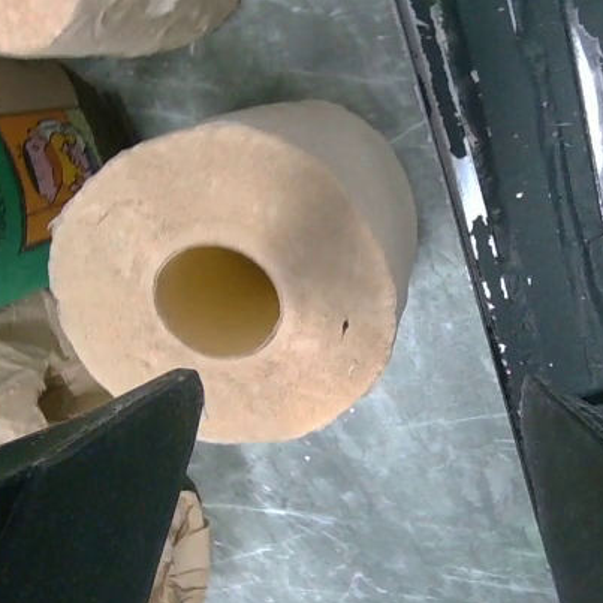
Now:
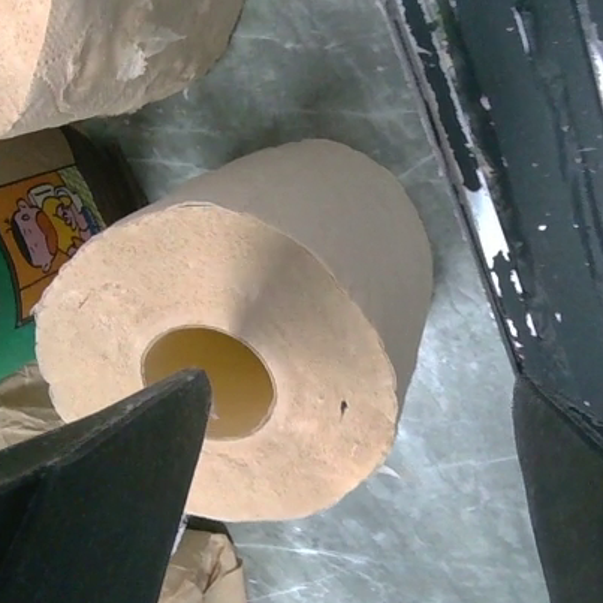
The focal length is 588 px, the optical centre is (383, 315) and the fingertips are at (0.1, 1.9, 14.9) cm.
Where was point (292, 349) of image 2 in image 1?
[302, 268]
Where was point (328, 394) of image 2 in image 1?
[332, 313]
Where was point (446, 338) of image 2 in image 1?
[424, 298]
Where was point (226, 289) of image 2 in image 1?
[246, 209]
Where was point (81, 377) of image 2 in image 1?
[91, 293]
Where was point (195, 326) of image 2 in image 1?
[211, 245]
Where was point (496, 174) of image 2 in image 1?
[480, 143]
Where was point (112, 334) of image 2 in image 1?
[129, 250]
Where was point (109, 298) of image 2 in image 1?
[130, 214]
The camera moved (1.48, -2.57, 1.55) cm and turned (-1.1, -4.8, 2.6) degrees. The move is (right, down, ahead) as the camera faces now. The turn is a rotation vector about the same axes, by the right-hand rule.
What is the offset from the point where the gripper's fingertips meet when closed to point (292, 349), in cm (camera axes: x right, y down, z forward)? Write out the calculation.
Same point in image 1: (302, 268)
Lens distortion: small
Without the rotation = (302, 268) rotated by (1.1, 4.8, -2.6) degrees = (349, 260)
Disparity in y = 260 - 349 = -89 px
Pixels from centre = 260 - 315 = -55 px
Depth = (focal length * move down - pixels from centre * move ahead) / disparity = (588 * (-2.57) - (-55) * 1.55) / (-89) = (-1511.16 - (-85.25)) / (-89) = -1425.91 / (-89) = 16.0 cm
Right of the camera = (x - centre x) * depth / focal length = (292 - 383) * 16.0 / 588 = -2.5 cm
Down from the camera = (y - centre y) * depth / focal length = (349 - 315) * 16.0 / 588 = 0.9 cm
From the fingertips = (right, down, depth) - fingertips = (-2.5, 0.9, 16.0) - (0.1, 1.9, 14.9) = (-2.6, -1.0, 1.1) cm
Would closing now pinch that exact spot? maybe
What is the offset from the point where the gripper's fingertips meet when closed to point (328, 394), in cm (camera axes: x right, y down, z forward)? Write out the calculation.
Same point in image 1: (332, 313)
Lens distortion: small
Without the rotation = (332, 313) rotated by (1.1, 4.8, -2.6) degrees = (381, 303)
Disparity in y = 303 - 394 = -91 px
Pixels from centre = 303 - 315 = -12 px
Depth = (focal length * move down - pixels from centre * move ahead) / disparity = (588 * (-2.57) - (-12) * 1.55) / (-91) = (-1511.16 - (-18.6)) / (-91) = -1492.56 / (-91) = 16.4 cm
Right of the camera = (x - centre x) * depth / focal length = (328 - 383) * 16.4 / 588 = -1.5 cm
Down from the camera = (y - centre y) * depth / focal length = (394 - 315) * 16.4 / 588 = 2.2 cm
From the fingertips = (right, down, depth) - fingertips = (-1.5, 2.2, 16.4) - (0.1, 1.9, 14.9) = (-1.6, 0.3, 1.5) cm
Would closing now pinch that exact spot? maybe
